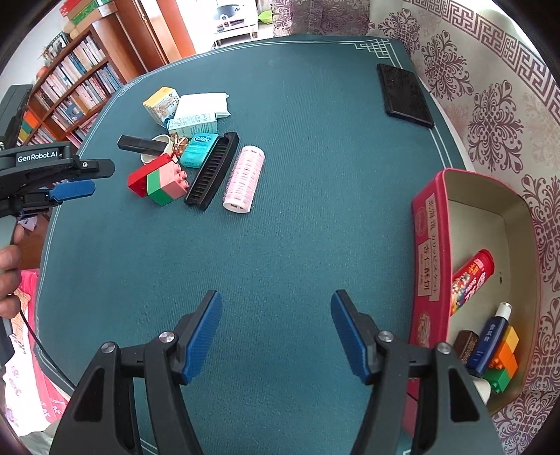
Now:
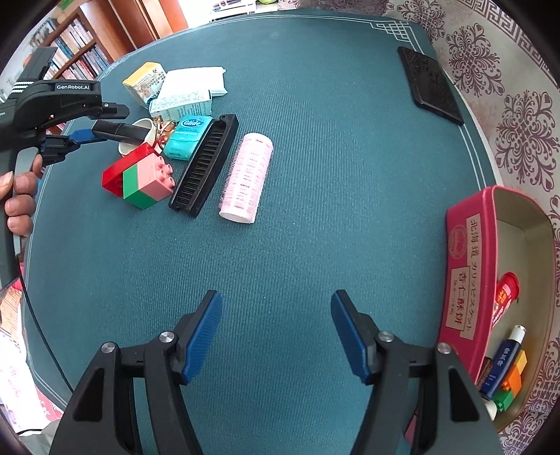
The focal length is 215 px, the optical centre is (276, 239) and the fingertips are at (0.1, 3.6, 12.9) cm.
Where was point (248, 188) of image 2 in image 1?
[244, 185]
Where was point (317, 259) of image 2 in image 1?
[298, 239]
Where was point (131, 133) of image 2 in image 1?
[151, 146]
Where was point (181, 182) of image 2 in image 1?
[193, 184]
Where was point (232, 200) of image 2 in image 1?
[232, 194]
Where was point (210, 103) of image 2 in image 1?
[216, 123]
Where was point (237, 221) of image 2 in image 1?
[237, 211]
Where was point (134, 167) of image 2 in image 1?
[156, 172]
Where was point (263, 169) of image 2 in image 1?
[256, 172]
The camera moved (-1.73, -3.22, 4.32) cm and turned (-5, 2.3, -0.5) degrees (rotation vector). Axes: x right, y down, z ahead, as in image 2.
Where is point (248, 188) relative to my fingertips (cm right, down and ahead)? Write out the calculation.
In image 1: (244, 185)
Lens distortion: small
Without the rotation = (244, 185) rotated by (5, -2.3, 0.5) degrees = (235, 164)
Disparity in y = 164 - 188 = -24 px
Pixels from centre = 164 - 239 = -75 px
Depth = (focal length · move down - pixels from centre · move ahead) / disparity = (215 · (-3.22) - (-75) · 4.32) / (-24) = (-692.3 - (-324)) / (-24) = -368.3 / (-24) = 15.3 cm
Right of the camera = (x - centre x) · depth / focal length = (248 - 276) · 15.3 / 215 = -2.0 cm
Down from the camera = (y - centre y) · depth / focal length = (188 - 239) · 15.3 / 215 = -3.6 cm
Offset = (right, down, depth) - fingertips = (-2.0, -3.6, 15.3) - (0.1, 3.6, 12.9) = (-2.1, -7.2, 2.4) cm
Between the fingers? no
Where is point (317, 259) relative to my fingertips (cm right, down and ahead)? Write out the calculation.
In image 1: (298, 239)
Lens distortion: small
Without the rotation = (298, 239) rotated by (5, -2.3, 0.5) degrees = (289, 220)
Disparity in y = 220 - 259 = -39 px
Pixels from centre = 220 - 239 = -19 px
Depth = (focal length · move down - pixels from centre · move ahead) / disparity = (215 · (-3.22) - (-19) · 4.32) / (-39) = (-692.3 - (-82.08)) / (-39) = -610.22 / (-39) = 15.6 cm
Right of the camera = (x - centre x) · depth / focal length = (317 - 276) · 15.6 / 215 = 3.0 cm
Down from the camera = (y - centre y) · depth / focal length = (259 - 239) · 15.6 / 215 = 1.5 cm
Offset = (right, down, depth) - fingertips = (3.0, 1.5, 15.6) - (0.1, 3.6, 12.9) = (2.9, -2.1, 2.7) cm
Between the fingers? no
